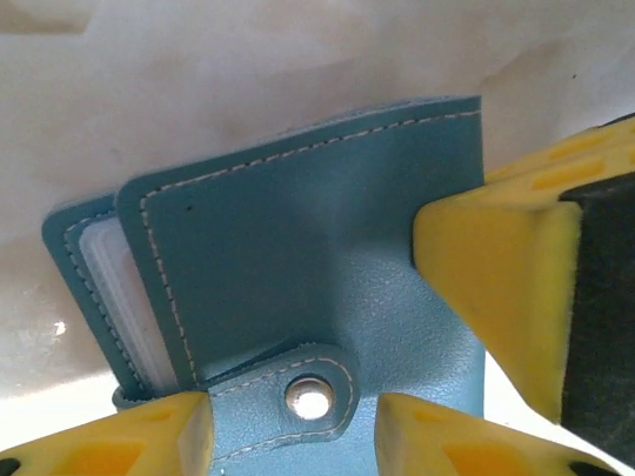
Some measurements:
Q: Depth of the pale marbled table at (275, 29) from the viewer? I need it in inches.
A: 3.3 in
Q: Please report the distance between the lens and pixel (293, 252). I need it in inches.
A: 3.2 in
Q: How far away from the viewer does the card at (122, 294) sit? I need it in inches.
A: 3.3 in
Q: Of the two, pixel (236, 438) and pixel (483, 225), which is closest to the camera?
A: Pixel (483, 225)
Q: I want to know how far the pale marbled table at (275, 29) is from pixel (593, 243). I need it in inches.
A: 2.4 in
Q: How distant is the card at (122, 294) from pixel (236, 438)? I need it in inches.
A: 1.5 in
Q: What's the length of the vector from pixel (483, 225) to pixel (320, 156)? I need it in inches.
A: 1.1 in
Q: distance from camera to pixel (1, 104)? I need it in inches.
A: 2.9 in
